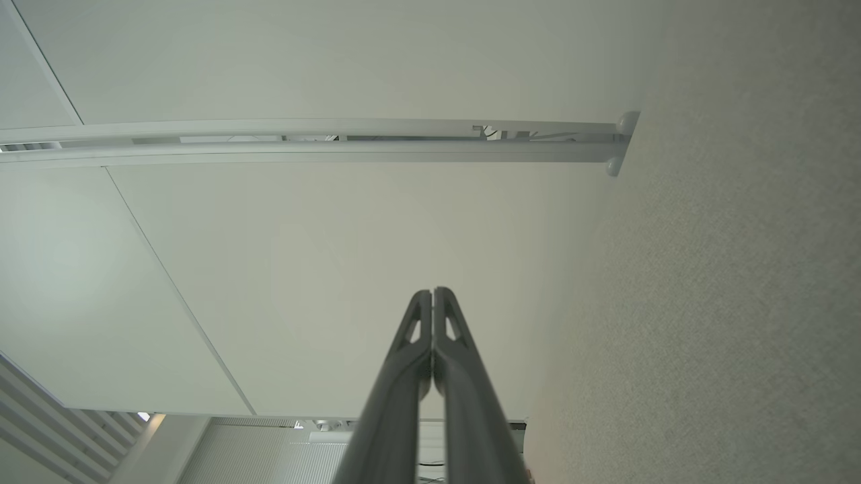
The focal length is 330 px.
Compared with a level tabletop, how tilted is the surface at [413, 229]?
87 degrees

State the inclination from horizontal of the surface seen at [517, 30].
87 degrees

